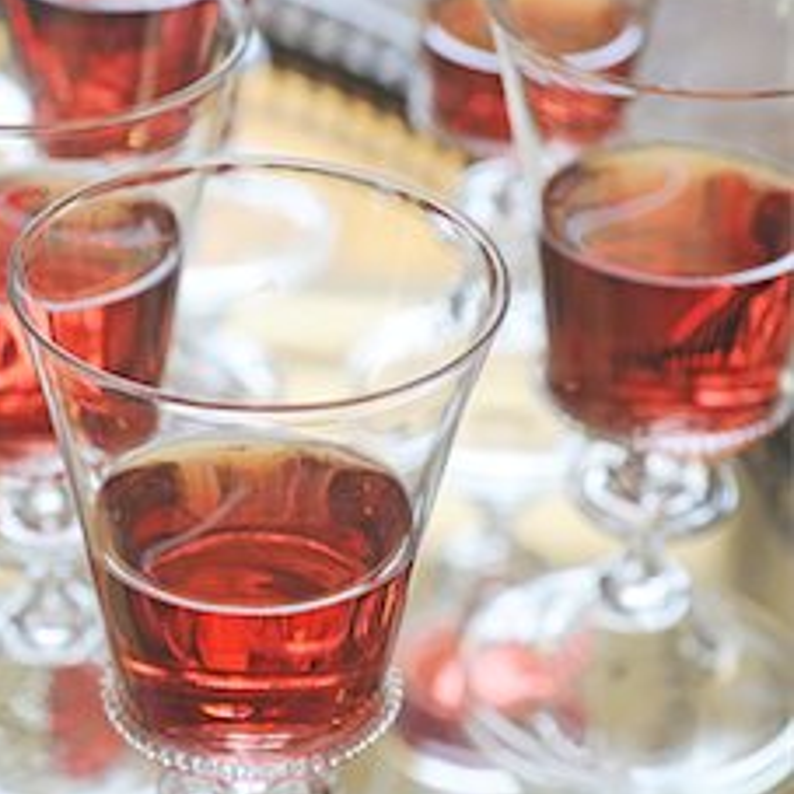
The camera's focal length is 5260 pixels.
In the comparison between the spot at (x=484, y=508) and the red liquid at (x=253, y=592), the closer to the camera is the red liquid at (x=253, y=592).
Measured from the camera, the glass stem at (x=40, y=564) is 96.0 centimetres away.
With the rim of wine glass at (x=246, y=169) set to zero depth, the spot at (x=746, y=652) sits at 13.3 centimetres.
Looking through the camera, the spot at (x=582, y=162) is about 94.0 centimetres away.
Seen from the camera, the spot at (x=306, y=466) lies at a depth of 83.7 centimetres.
